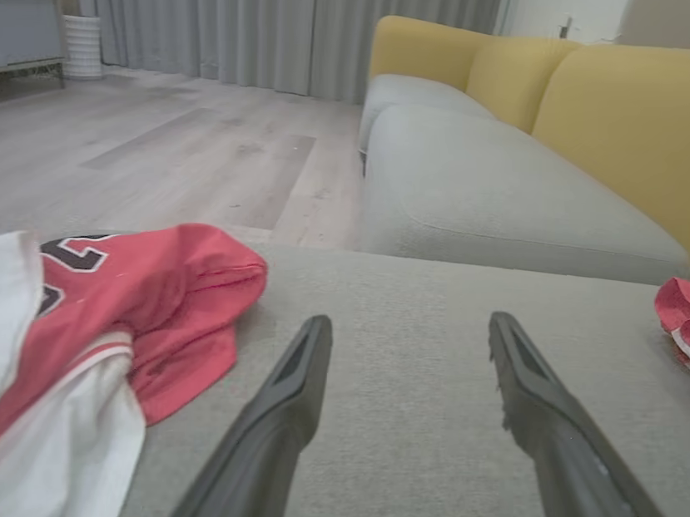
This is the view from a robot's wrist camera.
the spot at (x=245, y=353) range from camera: 10.3 inches
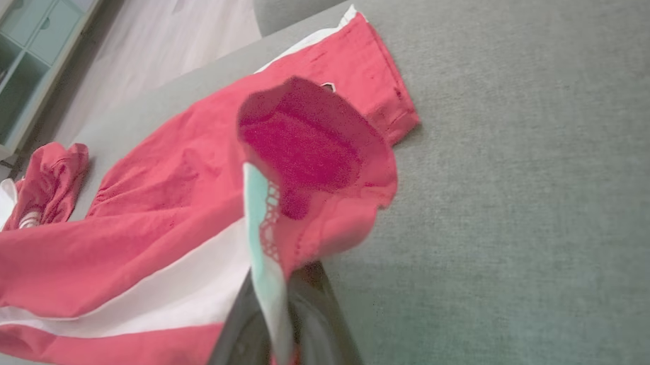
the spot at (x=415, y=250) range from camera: 7.3 inches
